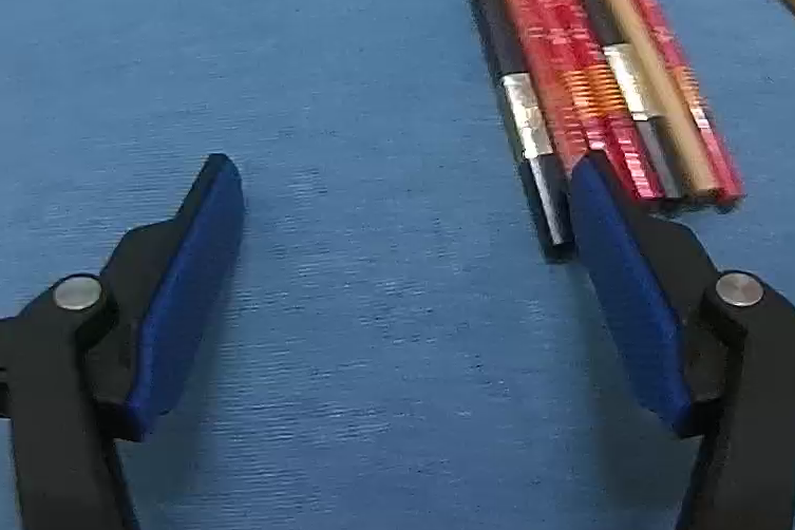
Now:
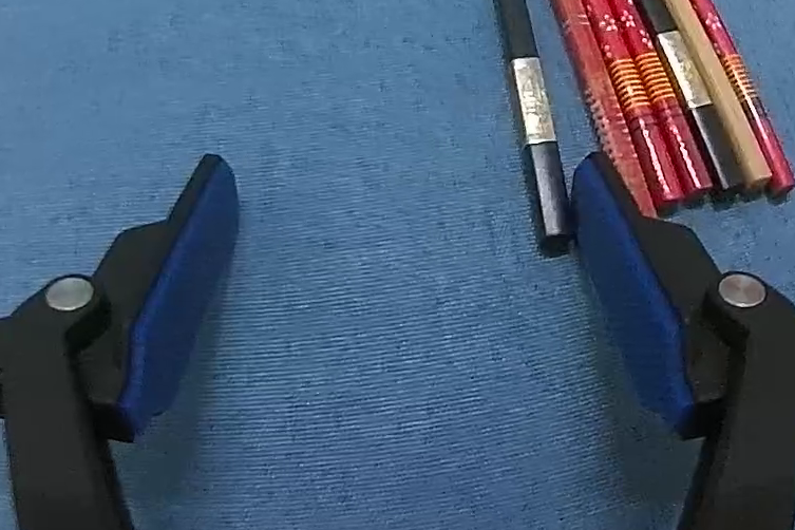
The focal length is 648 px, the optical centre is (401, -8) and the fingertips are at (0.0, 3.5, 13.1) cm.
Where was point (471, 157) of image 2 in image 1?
[420, 165]
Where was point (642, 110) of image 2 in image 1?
[592, 121]
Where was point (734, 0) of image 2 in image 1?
[685, 13]
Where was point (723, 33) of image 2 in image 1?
[673, 46]
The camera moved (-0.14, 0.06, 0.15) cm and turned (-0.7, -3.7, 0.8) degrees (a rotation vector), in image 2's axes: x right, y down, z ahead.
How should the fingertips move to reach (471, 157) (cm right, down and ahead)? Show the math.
Same point in image 1: (420, 165)
Lens distortion: small
Without the rotation = (420, 165) rotated by (0.7, 3.7, -0.8) degrees = (464, 157)
Disparity in x = 464 - 471 = -7 px, too small to triangulate
Estimated depth ≈ 13.0 cm
Right of the camera = (x - centre x) * depth / focal length = (471 - 401) * 13.0 / 648 = 1.4 cm
Down from the camera = (y - centre y) * depth / focal length = (157 - (-8)) * 13.0 / 648 = 3.3 cm
Offset = (right, down, depth) - fingertips = (1.4, 3.3, 13.0) - (0.0, 3.5, 13.1) = (1.4, -0.2, -0.1) cm
Would closing now pinch that exact spot? yes
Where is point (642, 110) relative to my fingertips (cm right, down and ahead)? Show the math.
Same point in image 1: (592, 121)
Lens distortion: too large to triangulate
Estimated depth ≈ 13.2 cm
Right of the camera ≈ 5.2 cm
Down from the camera ≈ 2.5 cm
Offset = (right, down, depth) - fingertips = (5.2, 2.5, 13.2) - (0.0, 3.5, 13.1) = (5.2, -1.0, 0.1) cm
Would closing now pinch that exact spot? no
